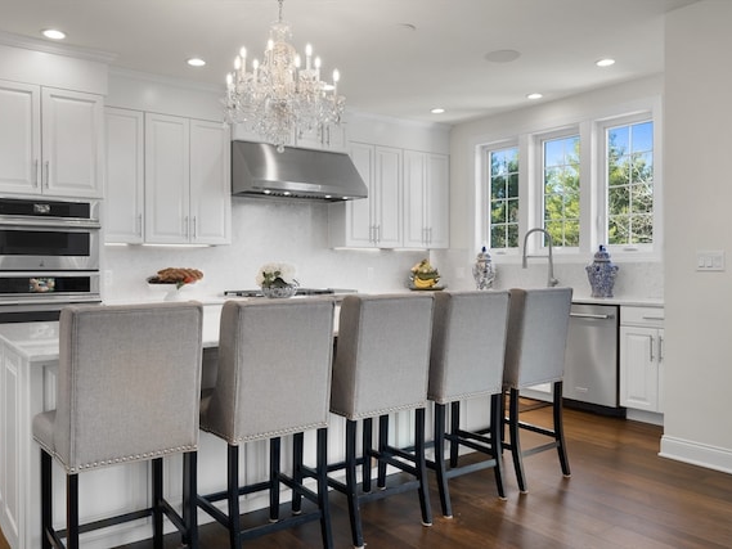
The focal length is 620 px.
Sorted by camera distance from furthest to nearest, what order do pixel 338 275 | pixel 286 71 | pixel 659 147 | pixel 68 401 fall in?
pixel 338 275 > pixel 659 147 > pixel 286 71 > pixel 68 401

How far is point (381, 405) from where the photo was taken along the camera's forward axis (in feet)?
8.52

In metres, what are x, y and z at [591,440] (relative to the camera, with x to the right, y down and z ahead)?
(1.48, 1.09, 4.08)

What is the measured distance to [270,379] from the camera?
2.25m

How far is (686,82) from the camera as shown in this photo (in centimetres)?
356

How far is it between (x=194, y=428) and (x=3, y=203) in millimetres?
2643

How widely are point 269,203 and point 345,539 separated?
3.66 metres

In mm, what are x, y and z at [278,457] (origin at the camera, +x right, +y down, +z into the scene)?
(-386, 805, 2725)

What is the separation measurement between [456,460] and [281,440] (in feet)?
3.80

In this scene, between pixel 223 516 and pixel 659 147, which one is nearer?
pixel 223 516

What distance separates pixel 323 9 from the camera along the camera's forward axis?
3517mm

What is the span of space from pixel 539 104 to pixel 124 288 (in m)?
3.99

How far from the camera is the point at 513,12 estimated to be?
3.62 meters

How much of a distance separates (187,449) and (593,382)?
3.53 m

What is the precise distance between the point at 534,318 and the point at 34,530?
93.9 inches

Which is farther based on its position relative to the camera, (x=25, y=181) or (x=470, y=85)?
(x=470, y=85)

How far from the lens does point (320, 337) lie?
2.33 meters

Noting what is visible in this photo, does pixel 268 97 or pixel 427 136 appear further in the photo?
pixel 427 136

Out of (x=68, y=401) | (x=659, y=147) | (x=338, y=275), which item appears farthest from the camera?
(x=338, y=275)

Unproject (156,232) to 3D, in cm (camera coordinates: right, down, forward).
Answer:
(-162, -33, 477)

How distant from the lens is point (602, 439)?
13.5 ft

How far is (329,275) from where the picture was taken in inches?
241

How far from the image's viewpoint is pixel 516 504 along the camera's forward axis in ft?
9.77
